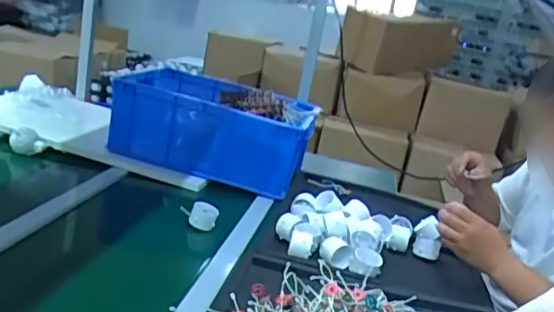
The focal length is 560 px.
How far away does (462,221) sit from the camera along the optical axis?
102.5 cm

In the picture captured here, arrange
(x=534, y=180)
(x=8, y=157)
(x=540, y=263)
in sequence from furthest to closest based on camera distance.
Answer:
(x=8, y=157), (x=534, y=180), (x=540, y=263)

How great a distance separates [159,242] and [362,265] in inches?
19.40

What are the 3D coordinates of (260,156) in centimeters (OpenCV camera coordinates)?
(-3.9, 0.1, 133.5)

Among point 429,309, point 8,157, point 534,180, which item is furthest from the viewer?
point 8,157

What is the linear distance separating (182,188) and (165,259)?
17.0 centimetres

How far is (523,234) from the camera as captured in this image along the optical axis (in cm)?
123.2

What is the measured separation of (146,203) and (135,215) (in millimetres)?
36

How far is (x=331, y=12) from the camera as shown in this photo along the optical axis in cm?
161.4

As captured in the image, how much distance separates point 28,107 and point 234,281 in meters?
0.88

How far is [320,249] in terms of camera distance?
1030 mm

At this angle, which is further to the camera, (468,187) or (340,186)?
(340,186)

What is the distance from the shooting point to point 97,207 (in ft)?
4.01

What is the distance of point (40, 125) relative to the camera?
1404mm

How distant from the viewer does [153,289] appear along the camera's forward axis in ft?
4.28

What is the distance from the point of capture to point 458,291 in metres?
1.00

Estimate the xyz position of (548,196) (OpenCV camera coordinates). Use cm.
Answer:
(58.9, 8.7, 121.7)

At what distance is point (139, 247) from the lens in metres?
1.24

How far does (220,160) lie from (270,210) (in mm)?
191

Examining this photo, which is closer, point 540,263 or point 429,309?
point 429,309

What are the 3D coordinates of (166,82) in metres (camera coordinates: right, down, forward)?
(-0.309, -0.205, 1.566)

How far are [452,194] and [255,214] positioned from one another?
1.26 m
